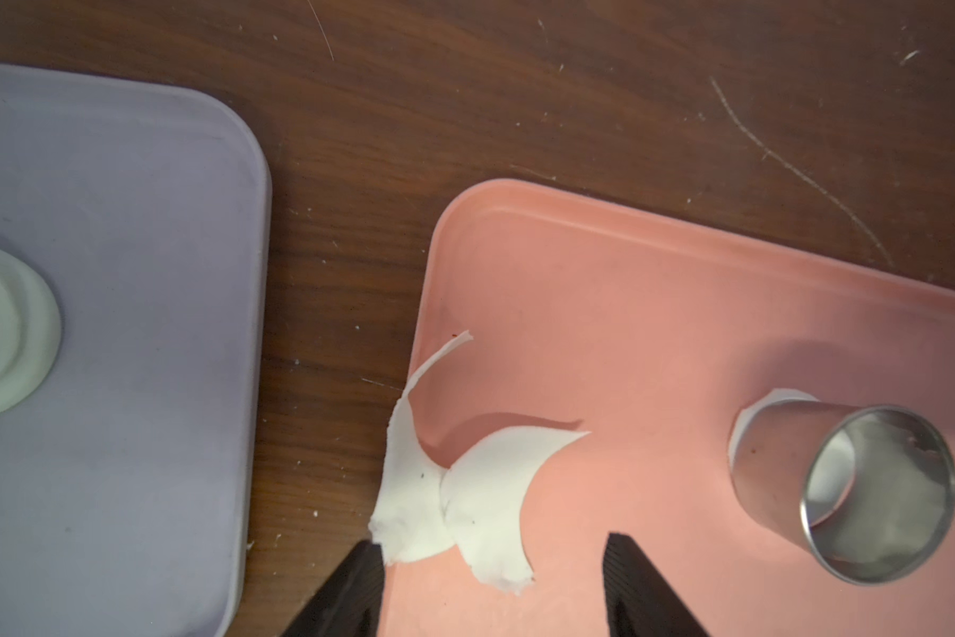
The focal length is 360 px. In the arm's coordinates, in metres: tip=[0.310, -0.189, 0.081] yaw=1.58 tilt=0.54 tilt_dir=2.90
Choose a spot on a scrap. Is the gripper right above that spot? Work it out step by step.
Scrap: at (461, 495)
Going straight down, the gripper lands at: (455, 472)
Offset right in the image ≈ 0.003 m
Offset up in the image ≈ -0.010 m
Image right, in the arm's axes = (cos(yaw), sin(yaw)) = (cos(1.58), sin(1.58)) = (-0.009, 1.000)
Image up, in the arm's axes = (-sin(yaw), cos(yaw)) = (-1.000, -0.009)
Move = offset right × image right + offset up × image up = 0.003 × (-0.009, 1.000) + (-0.010) × (-1.000, -0.009) = (0.010, 0.003) m
Target = tip + move = (0.310, -0.189) + (0.010, 0.003) = (0.320, -0.186) m
Length of the move = √(0.010² + 0.003²) = 0.010 m
Lined up (within 0.02 m)? 0.010 < 0.02, so yes
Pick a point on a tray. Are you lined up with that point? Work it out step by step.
Tray: at (627, 332)
Going straight down, the gripper lands at: (455, 472)
Offset right in the image ≈ 0.087 m
Offset up in the image ≈ 0.057 m
Image right, in the arm's axes = (cos(yaw), sin(yaw)) = (cos(1.58), sin(1.58)) = (-0.009, 1.000)
Image up, in the arm's axes = (-sin(yaw), cos(yaw)) = (-1.000, -0.009)
Move = offset right × image right + offset up × image up = 0.087 × (-0.009, 1.000) + 0.057 × (-1.000, -0.009) = (-0.058, 0.086) m
Target = tip + move = (0.310, -0.189) + (-0.058, 0.086) = (0.252, -0.103) m
Length of the move = √((-0.058)² + 0.086²) = 0.104 m
Lined up (within 0.02 m)? 0.104 ≥ 0.02, so no
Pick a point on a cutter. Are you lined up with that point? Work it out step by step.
Cutter: at (771, 463)
Going straight down, the gripper lands at: (455, 472)
Offset right in the image ≈ 0.145 m
Offset up in the image ≈ 0.001 m
Image right, in the arm's axes = (cos(yaw), sin(yaw)) = (cos(1.58), sin(1.58)) = (-0.009, 1.000)
Image up, in the arm's axes = (-sin(yaw), cos(yaw)) = (-1.000, -0.009)
Move = offset right × image right + offset up × image up = 0.145 × (-0.009, 1.000) + 0.001 × (-1.000, -0.009) = (-0.002, 0.145) m
Target = tip + move = (0.310, -0.189) + (-0.002, 0.145) = (0.308, -0.044) m
Length of the move = √((-0.002)² + 0.145²) = 0.145 m
Lined up (within 0.02 m)? 0.145 ≥ 0.02, so no
